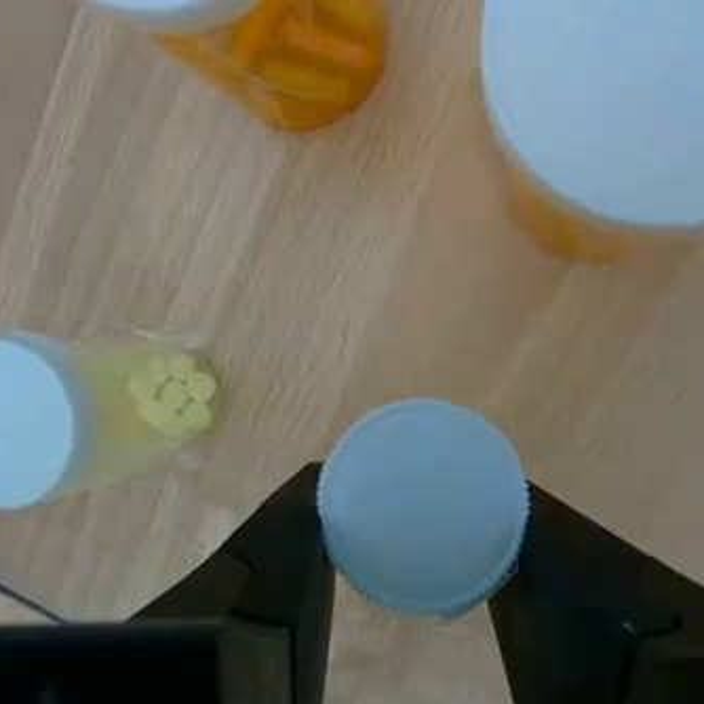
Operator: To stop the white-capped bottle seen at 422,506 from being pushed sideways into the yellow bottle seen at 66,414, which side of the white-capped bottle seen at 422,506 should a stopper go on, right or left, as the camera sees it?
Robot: left
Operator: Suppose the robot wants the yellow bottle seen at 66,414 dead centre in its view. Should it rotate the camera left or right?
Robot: left
